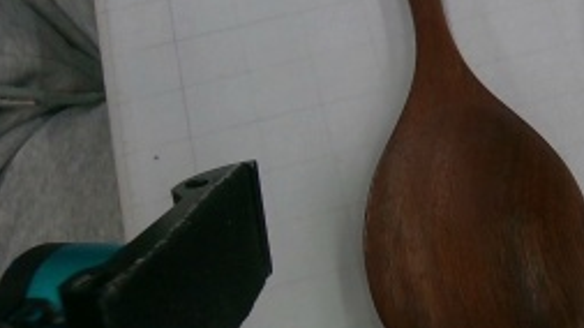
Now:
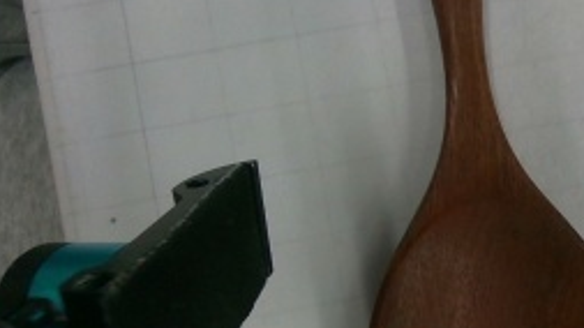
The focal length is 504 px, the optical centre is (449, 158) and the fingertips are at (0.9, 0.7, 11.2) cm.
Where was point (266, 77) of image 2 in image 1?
[277, 42]
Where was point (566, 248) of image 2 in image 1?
[521, 137]
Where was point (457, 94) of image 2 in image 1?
[424, 33]
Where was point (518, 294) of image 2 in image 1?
[486, 180]
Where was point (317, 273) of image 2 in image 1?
[323, 187]
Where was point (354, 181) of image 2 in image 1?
[349, 112]
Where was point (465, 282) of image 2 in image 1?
[442, 175]
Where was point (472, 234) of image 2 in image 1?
[444, 133]
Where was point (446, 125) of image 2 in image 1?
[417, 63]
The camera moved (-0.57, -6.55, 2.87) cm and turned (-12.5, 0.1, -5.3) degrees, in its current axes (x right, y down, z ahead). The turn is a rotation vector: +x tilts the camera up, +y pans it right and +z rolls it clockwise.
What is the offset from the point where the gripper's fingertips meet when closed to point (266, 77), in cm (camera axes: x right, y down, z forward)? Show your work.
Same point in image 1: (277, 42)
Lens distortion: small
With the camera's turn undone = (277, 42) rotated by (12.5, -0.1, 5.3) degrees = (279, -99)
Parallax in y = -99 - 77 = -176 px
Pixels from centre = -99 - 158 = -257 px
Depth = (focal length × move down - pixels from centre × move ahead) / parallax = (504 × (-6.55) - (-257) × 2.87) / (-176) = (-3301.2 - (-737.59)) / (-176) = -2563.61 / (-176) = 14.6 cm
Right of the camera = (x - centre x) × depth / focal length = (266 - 449) × 14.6 / 504 = -5.3 cm
Down from the camera = (y - centre y) × depth / focal length = (77 - 158) × 14.6 / 504 = -2.3 cm
From the fingertips = (right, down, depth) - fingertips = (-5.3, -2.3, 14.6) - (0.9, 0.7, 11.2) = (-6.2, -3.0, 3.4) cm
Is that point where the fingertips would close? no
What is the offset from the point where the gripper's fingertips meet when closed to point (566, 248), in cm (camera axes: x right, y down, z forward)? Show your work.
Same point in image 1: (521, 137)
Lens distortion: small
With the camera's turn undone = (521, 137) rotated by (12.5, -0.1, 5.3) degrees = (529, 31)
Parallax in y = 31 - 248 = -217 px
Pixels from centre = 31 - 158 = -127 px
Depth = (focal length × move down - pixels from centre × move ahead) / parallax = (504 × (-6.55) - (-127) × 2.87) / (-217) = (-3301.2 - (-364.49)) / (-217) = -2936.71 / (-217) = 13.5 cm
Right of the camera = (x - centre x) × depth / focal length = (566 - 449) × 13.5 / 504 = 3.1 cm
Down from the camera = (y - centre y) × depth / focal length = (248 - 158) × 13.5 / 504 = 2.4 cm
From the fingertips = (right, down, depth) - fingertips = (3.1, 2.4, 13.5) - (0.9, 0.7, 11.2) = (2.2, 1.7, 2.3) cm
Is that point where the fingertips would close? no
